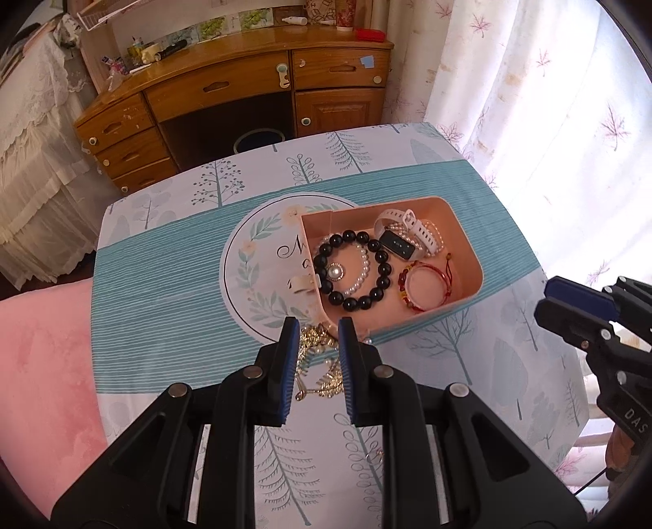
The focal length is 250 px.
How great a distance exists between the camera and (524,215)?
367 millimetres

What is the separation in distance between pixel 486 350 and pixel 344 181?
0.956ft

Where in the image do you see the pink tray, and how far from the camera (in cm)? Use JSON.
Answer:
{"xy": [469, 252], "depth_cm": 24.3}

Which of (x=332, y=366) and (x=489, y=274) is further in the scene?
(x=489, y=274)

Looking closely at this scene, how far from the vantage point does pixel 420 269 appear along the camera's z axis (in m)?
0.274

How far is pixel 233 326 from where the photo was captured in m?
0.250

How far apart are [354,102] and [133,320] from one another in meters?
0.914

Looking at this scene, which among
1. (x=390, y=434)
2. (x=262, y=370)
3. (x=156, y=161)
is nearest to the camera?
(x=390, y=434)

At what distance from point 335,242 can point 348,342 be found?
185 mm

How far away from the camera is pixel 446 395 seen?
0.063m

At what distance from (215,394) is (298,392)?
17.1cm

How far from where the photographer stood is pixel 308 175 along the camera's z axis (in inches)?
13.77

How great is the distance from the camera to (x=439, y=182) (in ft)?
1.137

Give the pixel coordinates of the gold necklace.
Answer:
(318, 358)

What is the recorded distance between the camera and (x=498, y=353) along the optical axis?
0.224 m

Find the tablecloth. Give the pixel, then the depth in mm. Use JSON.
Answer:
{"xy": [163, 261], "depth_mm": 287}

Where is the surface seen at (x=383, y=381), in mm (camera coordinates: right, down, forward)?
(20, 40, 72)

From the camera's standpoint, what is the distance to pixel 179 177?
36.1 centimetres

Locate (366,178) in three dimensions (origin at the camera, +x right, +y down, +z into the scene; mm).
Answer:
(67, -113, 348)

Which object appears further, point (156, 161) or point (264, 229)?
point (156, 161)
